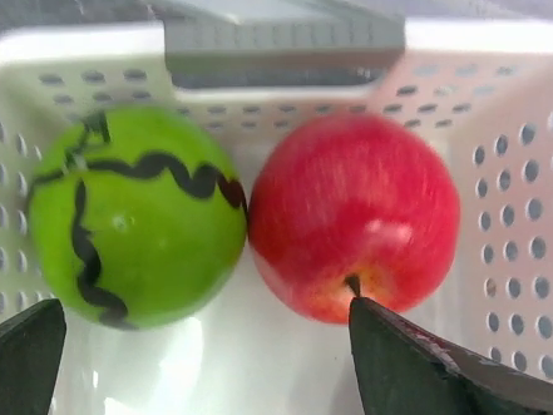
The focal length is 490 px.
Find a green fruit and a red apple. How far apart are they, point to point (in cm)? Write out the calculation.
Green fruit: pixel (134, 216), depth ≈ 15.4 cm
Red apple: pixel (356, 236), depth ≈ 15.5 cm
Gap across the image ≈ 7.0 cm
Depth gap = 15.5 - 15.4 = 0.1 cm
Total distance = sqrt(gap across the image^2 + depth gap^2) = sqrt(7.0^2 + 0.1^2) = 7.0 cm
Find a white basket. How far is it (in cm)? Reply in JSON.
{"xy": [54, 47], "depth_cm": 15.9}
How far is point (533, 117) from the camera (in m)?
0.18
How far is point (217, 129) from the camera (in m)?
0.22
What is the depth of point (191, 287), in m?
0.17
